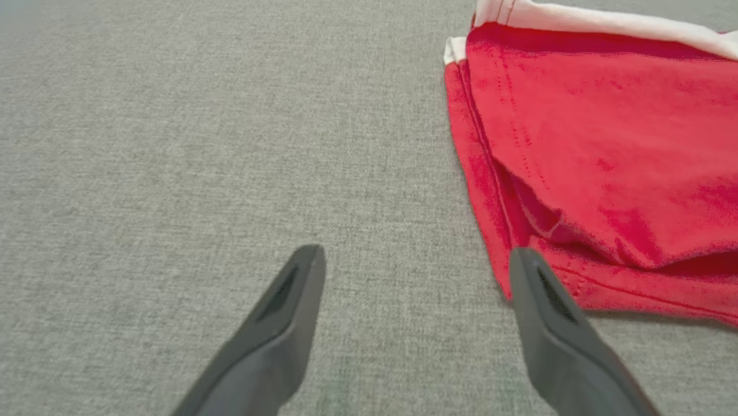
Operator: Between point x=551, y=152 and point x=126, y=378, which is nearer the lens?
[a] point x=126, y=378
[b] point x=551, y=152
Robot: a
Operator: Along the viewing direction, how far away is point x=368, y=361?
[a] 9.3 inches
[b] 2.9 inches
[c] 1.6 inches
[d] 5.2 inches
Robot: d
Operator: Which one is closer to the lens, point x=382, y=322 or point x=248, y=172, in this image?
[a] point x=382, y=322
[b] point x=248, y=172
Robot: a
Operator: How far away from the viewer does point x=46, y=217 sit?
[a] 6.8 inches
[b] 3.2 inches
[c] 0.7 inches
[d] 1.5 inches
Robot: a
